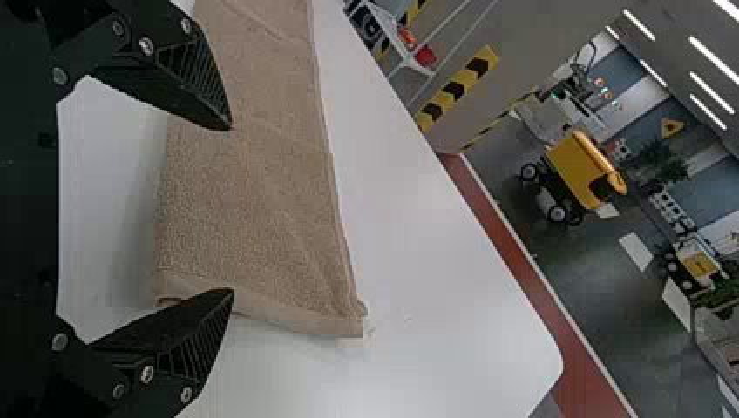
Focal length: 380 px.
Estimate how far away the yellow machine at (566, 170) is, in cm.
376.9
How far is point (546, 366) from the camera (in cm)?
47.2
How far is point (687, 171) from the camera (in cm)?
1065.1
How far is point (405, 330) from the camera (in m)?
0.347
